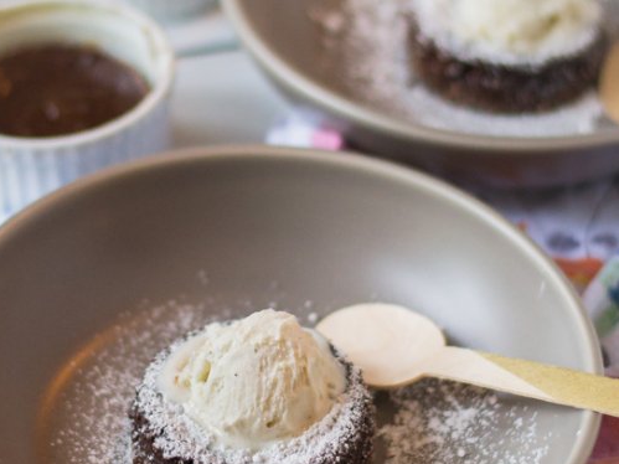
Across, is the scoop of vanilla ice cream at (253, 380) bigger than 97mm?

nope

